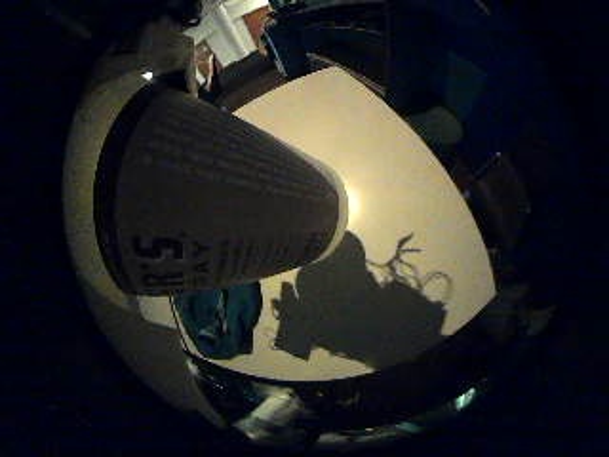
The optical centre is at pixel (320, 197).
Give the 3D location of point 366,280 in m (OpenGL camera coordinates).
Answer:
(0.065, -0.133, -0.190)

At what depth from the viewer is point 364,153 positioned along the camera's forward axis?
274 millimetres

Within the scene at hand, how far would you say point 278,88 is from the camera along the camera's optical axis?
46.7cm

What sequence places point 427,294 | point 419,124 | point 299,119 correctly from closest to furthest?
point 427,294 → point 299,119 → point 419,124

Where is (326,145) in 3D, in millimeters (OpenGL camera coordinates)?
(6, 103, -301)

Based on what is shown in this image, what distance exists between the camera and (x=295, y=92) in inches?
16.62

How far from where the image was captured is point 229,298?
0.629 feet

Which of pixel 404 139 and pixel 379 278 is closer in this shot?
pixel 379 278

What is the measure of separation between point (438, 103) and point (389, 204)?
51.02 inches

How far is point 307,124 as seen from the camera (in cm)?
34.0

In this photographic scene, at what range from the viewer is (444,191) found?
21.0cm

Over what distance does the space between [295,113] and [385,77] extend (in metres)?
0.74

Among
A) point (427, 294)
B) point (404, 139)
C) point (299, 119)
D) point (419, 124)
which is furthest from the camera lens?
point (419, 124)

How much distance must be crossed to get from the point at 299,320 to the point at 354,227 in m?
0.18

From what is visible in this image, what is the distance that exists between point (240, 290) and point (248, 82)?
4272mm

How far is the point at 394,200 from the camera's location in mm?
227

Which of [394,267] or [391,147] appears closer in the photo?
[394,267]

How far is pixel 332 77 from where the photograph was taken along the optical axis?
0.42 meters

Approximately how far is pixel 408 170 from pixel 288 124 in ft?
1.03

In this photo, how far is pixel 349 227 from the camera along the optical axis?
0.23m

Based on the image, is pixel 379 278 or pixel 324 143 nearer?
pixel 379 278

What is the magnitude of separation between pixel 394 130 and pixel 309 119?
21.5cm

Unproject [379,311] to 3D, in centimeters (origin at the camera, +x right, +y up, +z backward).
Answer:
(8.5, -17.9, -16.6)
